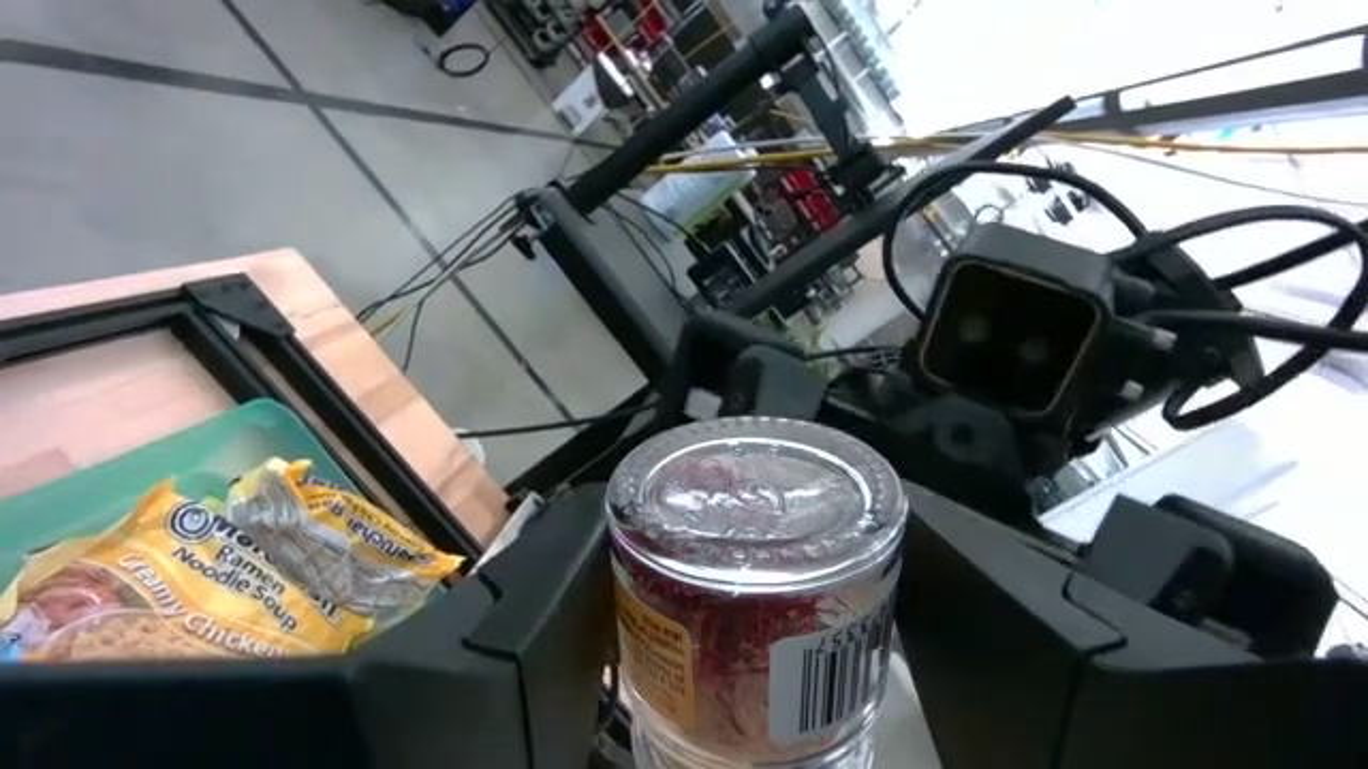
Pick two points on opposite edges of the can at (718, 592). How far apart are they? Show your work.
Physical span ≈ 3.5 cm
Opposite edges: (614, 592), (896, 592)
Apparent span = 896 − 614 = 282 px
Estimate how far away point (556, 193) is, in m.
0.984
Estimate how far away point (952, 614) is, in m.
0.080
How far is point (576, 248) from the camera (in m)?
0.961
